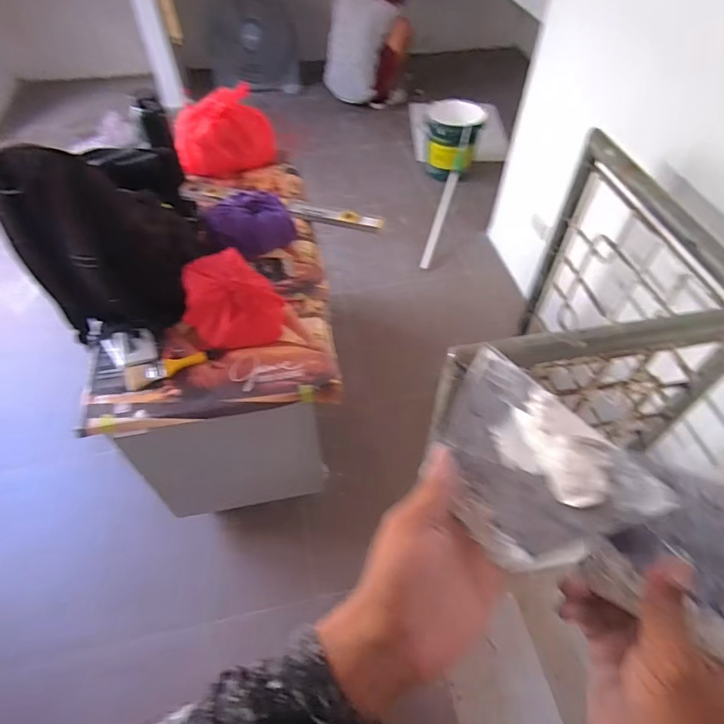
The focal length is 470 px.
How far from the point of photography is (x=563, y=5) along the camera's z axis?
1711 mm

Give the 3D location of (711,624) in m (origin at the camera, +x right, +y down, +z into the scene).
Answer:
(0.202, 0.151, 0.273)

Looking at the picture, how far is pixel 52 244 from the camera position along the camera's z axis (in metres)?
0.986

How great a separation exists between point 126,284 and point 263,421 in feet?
2.280

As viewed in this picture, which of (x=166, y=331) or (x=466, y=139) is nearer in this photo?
(x=166, y=331)

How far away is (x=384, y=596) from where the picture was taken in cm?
26.8

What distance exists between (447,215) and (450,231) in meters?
0.161

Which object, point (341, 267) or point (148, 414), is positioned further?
point (341, 267)

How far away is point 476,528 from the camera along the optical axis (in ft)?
0.988

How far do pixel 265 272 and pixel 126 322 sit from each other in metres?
0.367

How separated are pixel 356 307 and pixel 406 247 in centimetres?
48.0

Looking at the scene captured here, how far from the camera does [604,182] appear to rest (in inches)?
49.07

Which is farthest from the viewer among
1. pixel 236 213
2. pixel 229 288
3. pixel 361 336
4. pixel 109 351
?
pixel 361 336

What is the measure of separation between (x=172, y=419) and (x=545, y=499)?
0.878 metres

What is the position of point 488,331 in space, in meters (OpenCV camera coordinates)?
(0.572, -0.136, 2.136)

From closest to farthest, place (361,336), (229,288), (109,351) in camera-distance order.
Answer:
(229,288), (109,351), (361,336)

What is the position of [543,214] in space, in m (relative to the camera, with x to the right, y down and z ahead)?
(0.786, -0.639, 2.052)

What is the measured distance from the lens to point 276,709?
9.91 inches

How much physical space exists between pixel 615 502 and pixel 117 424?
100.0 centimetres

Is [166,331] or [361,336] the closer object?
[166,331]

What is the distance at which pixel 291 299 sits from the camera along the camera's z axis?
121.1 centimetres

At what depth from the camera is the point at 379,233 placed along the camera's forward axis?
245.3cm

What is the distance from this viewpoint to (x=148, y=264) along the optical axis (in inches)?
39.71
